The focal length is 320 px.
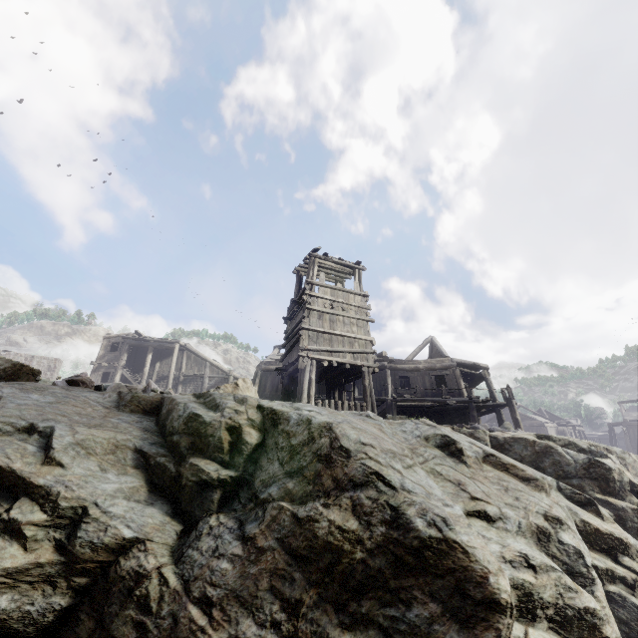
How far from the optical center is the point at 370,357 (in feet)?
49.1

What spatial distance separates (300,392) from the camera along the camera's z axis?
1320cm

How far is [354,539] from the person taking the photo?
133 inches

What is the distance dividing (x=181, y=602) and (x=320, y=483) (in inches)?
72.4

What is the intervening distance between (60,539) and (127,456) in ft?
4.05

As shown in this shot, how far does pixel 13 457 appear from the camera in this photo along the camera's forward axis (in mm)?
4148

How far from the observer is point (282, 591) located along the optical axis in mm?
3287

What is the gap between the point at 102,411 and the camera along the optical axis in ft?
18.6

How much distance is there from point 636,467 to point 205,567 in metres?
15.0

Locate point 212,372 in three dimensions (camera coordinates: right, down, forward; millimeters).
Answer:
(-10551, 5300, 31703)

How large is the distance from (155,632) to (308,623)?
159 cm

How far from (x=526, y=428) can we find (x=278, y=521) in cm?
5678

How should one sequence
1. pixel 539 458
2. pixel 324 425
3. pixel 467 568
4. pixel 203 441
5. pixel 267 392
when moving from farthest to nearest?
pixel 267 392, pixel 539 458, pixel 203 441, pixel 324 425, pixel 467 568

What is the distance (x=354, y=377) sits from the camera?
645 inches

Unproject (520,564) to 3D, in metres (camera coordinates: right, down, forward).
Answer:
(2.62, 3.19, 4.14)

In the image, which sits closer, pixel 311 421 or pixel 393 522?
pixel 393 522

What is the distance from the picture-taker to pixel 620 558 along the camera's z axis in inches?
235

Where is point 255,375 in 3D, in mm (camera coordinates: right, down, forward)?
(-4784, 4257, 24109)

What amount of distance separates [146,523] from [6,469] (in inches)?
73.8

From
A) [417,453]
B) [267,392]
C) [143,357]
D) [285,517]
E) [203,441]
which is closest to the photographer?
[285,517]

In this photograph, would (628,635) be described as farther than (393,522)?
Yes

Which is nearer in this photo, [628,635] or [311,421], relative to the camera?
[311,421]

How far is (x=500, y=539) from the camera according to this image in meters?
4.48
